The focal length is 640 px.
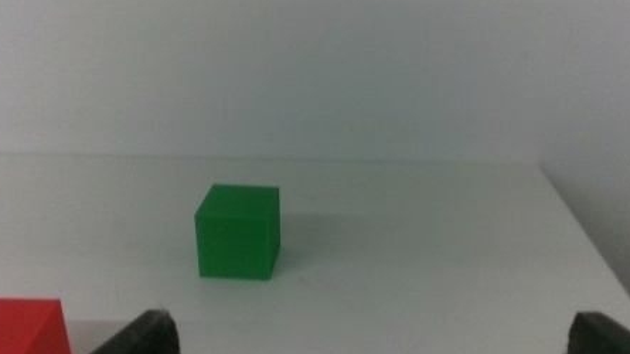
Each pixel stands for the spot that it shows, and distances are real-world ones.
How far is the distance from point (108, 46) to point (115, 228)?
0.653 ft

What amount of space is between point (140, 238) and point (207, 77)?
0.20 metres

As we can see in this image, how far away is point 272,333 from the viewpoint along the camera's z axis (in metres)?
0.41

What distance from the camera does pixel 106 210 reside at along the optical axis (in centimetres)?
55.4

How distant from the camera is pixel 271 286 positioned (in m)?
0.47

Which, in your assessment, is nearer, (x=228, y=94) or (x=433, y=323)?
(x=433, y=323)

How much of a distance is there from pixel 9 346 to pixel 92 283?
128mm

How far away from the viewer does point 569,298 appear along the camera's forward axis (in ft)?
1.51

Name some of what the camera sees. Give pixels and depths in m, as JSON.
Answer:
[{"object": "green cube", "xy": [237, 231], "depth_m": 0.458}]

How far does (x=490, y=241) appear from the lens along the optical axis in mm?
534

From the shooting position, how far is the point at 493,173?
66.0cm

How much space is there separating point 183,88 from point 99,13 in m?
0.10

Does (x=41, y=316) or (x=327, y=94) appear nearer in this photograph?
(x=41, y=316)

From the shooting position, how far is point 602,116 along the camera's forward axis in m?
0.65

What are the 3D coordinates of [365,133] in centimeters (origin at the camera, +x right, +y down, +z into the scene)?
(5.3, -4.5, 66.3)

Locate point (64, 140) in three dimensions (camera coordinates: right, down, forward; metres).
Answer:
(-0.257, -0.037, 0.673)

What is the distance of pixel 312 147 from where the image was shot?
67.3 centimetres

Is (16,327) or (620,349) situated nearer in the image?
(620,349)
